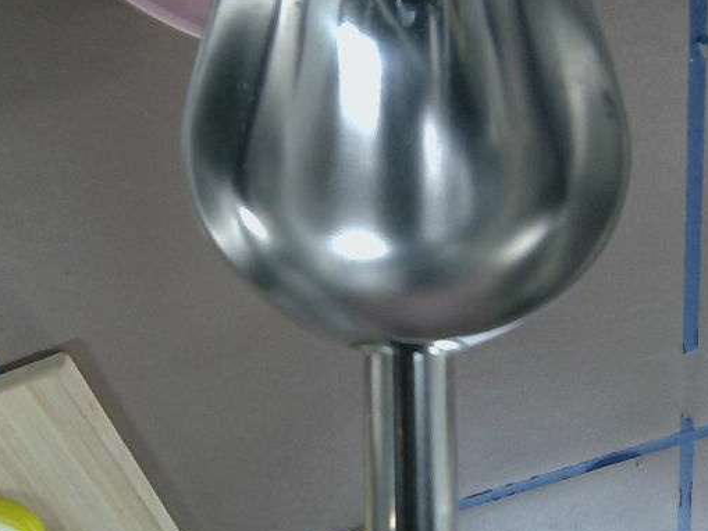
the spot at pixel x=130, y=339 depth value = 13.3 inches
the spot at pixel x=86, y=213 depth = 12.2 inches
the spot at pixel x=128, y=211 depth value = 12.3 inches
